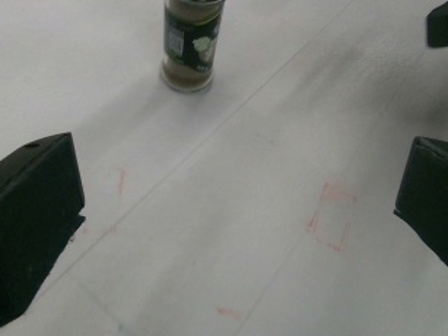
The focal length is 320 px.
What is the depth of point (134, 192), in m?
0.200
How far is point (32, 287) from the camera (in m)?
0.068
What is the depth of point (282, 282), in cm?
18.8
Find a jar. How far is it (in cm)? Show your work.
Location: (193, 50)
Endpoints: (163, 44), (214, 46)
Size in the image = sqrt((214 - 163)**2 + (46 - 44)**2) = 51 px
Physical size ~ 3.4 cm
Distance = focal length * physical size / size in the image = 320 * 3.4 / 51 = 21.3 cm
